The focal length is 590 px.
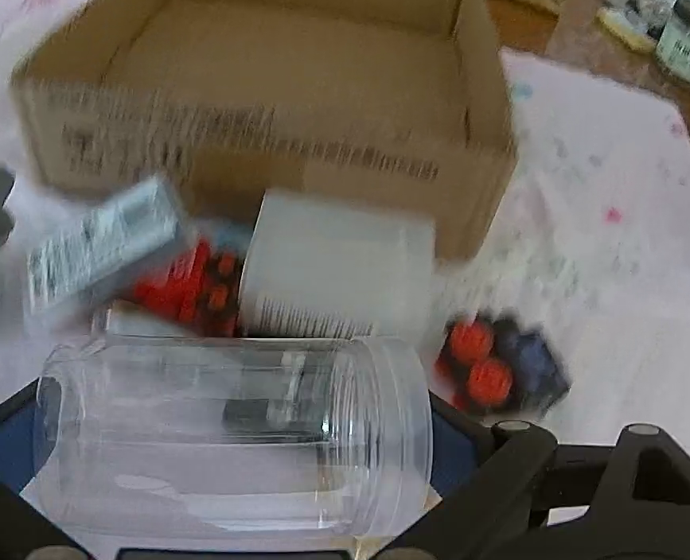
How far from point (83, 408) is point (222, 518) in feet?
0.119

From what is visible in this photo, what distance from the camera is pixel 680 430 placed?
279mm

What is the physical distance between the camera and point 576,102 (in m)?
0.454

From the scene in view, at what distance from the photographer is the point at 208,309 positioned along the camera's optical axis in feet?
0.809

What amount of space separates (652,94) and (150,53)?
459 millimetres

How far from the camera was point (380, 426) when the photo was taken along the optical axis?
0.116 m

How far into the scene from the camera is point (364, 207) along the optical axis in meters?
0.288

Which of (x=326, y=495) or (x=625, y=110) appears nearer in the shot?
(x=326, y=495)

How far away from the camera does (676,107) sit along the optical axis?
49.6cm

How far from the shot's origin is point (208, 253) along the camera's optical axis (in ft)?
0.868

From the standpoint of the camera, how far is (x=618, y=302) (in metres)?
0.326

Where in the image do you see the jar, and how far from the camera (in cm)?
(237, 436), 11.3 cm

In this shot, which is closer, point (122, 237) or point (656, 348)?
point (122, 237)

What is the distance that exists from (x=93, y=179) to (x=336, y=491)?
0.240 metres

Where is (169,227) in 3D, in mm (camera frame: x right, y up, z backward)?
(-76, 23, -250)

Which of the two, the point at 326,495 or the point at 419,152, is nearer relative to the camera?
the point at 326,495

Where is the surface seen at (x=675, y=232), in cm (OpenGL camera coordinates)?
(23.8, 3.0, -37.5)

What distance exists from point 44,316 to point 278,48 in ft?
0.882
